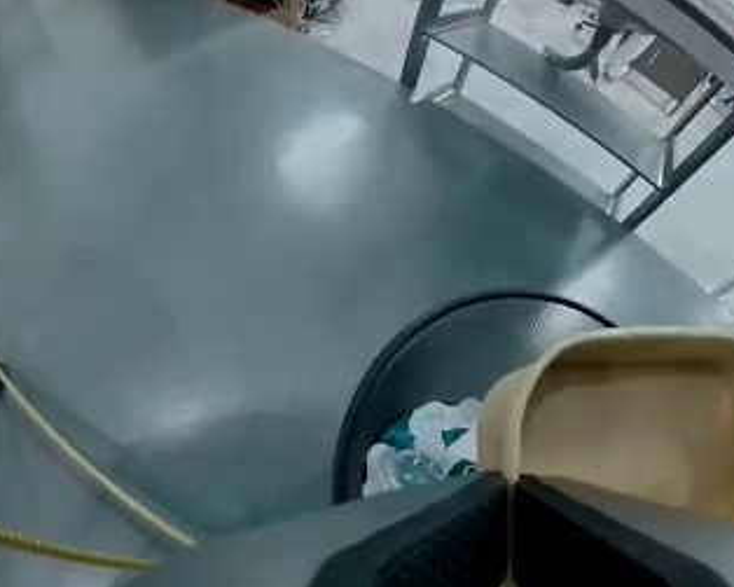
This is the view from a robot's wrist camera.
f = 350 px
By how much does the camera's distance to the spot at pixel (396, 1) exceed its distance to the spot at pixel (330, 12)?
0.8 feet
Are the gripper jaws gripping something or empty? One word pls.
Gripping
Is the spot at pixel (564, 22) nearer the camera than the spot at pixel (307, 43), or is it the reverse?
the spot at pixel (307, 43)
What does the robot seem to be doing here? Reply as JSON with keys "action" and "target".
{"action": "holding a tan tub over a bin, probably to empty it or drop it in", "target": "round black mesh bin"}
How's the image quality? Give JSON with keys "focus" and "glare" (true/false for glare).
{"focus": "somewhat soft", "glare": true}
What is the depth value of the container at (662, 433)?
0.4 feet
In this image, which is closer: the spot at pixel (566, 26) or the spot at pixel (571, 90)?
the spot at pixel (571, 90)
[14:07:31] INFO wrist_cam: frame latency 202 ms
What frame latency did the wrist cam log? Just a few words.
202 ms
